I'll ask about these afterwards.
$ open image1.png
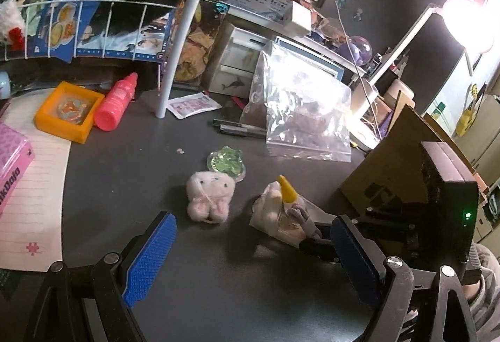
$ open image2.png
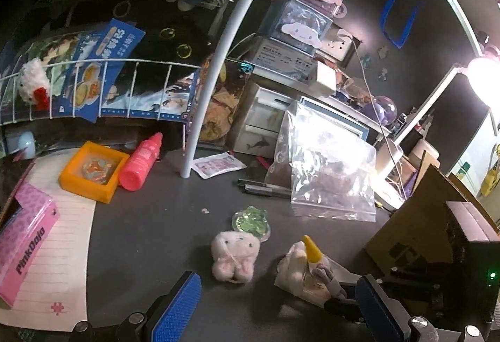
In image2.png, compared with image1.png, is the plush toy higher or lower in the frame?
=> lower
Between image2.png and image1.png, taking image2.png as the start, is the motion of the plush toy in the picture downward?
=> no
